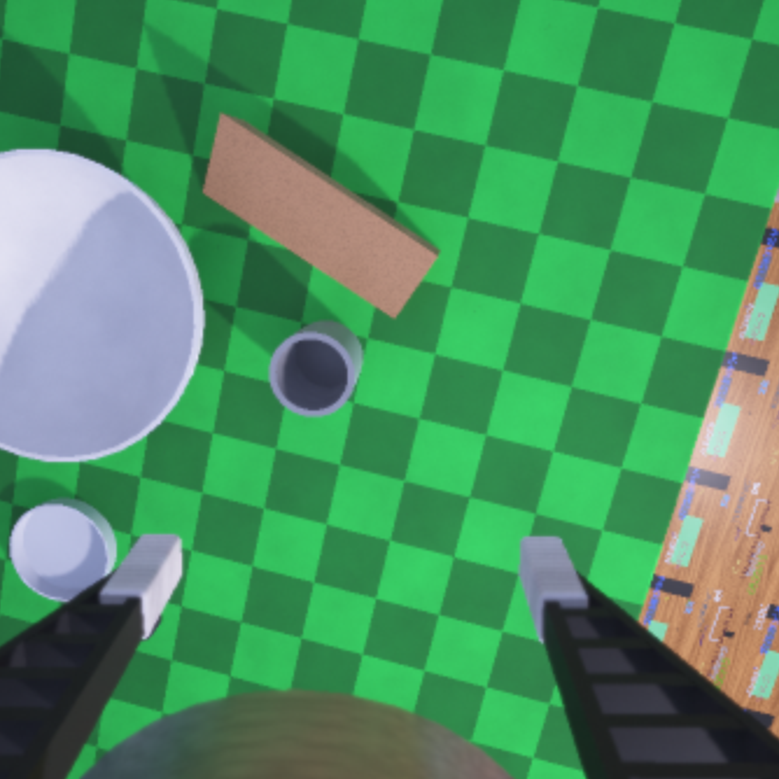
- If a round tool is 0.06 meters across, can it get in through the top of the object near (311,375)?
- no
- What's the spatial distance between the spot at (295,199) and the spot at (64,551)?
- 0.28 meters
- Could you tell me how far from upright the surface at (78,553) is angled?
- 90°
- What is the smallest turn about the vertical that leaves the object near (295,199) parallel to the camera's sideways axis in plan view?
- 33°
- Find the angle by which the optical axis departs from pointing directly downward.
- 16°
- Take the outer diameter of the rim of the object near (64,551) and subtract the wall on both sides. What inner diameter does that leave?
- 0.06 meters
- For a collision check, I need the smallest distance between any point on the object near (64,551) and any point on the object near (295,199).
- 0.21 meters
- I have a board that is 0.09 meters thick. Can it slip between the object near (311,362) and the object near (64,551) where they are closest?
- yes
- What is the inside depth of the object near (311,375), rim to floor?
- 0.04 meters
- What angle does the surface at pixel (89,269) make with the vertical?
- 90°
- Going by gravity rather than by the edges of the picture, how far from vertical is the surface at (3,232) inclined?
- 43°
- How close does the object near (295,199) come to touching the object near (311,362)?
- 0.02 meters
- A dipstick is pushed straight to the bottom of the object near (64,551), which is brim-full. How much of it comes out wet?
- 0.01 meters
